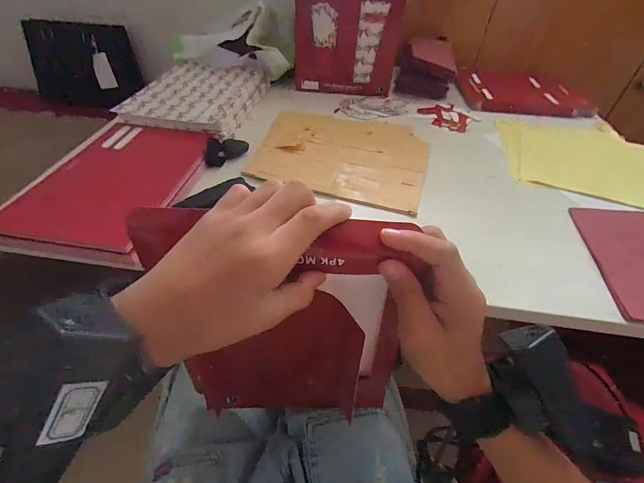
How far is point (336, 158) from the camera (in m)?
0.529
